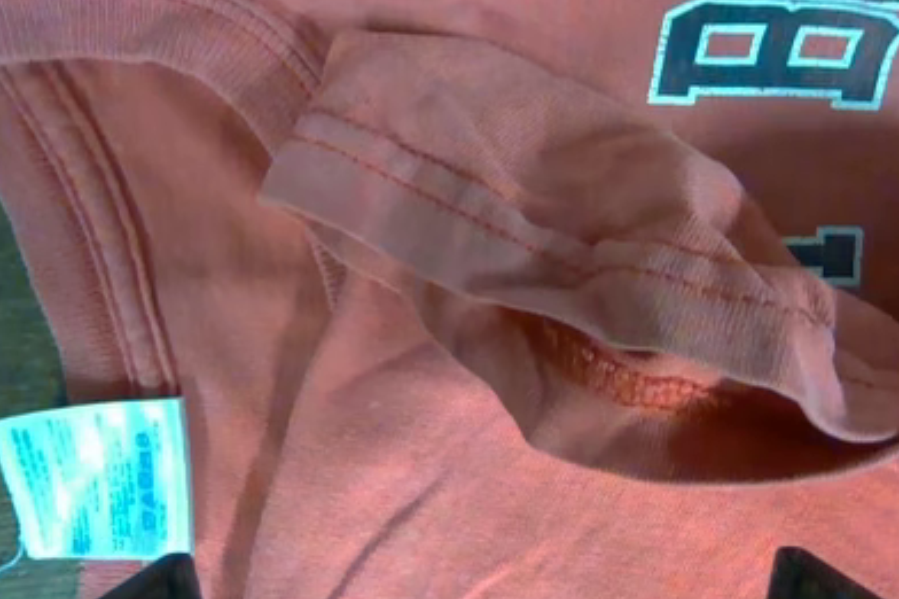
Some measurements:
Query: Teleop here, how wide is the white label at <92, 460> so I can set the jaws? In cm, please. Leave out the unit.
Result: 3.6
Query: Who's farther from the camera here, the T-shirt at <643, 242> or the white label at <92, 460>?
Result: white label
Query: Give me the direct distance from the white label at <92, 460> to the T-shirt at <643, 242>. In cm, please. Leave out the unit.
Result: 11.7
